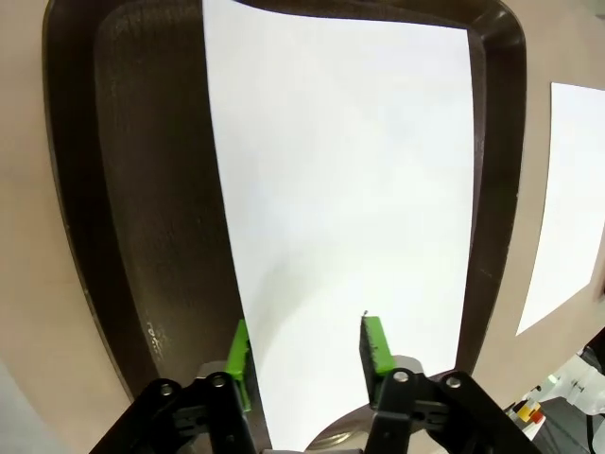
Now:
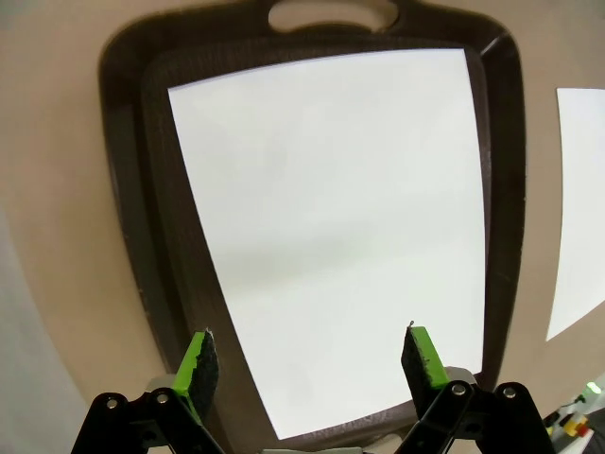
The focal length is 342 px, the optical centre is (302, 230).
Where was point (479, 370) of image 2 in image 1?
[453, 366]
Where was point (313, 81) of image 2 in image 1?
[301, 47]
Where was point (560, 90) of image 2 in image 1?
[554, 85]
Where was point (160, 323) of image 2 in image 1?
[111, 328]
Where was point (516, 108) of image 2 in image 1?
[516, 99]
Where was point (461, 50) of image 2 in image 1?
[464, 31]
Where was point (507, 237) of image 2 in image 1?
[493, 234]
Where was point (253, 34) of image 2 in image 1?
out of view
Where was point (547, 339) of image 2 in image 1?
[517, 334]
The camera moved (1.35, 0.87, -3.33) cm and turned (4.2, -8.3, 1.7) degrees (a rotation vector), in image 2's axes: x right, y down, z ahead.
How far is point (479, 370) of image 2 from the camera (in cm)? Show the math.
In image 1: (453, 366)
Lens distortion: too large to triangulate
Depth by eye ≈ 30.2 cm
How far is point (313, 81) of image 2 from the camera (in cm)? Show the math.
In image 1: (301, 47)
Lens distortion: too large to triangulate
Depth by eye ≈ 19.9 cm
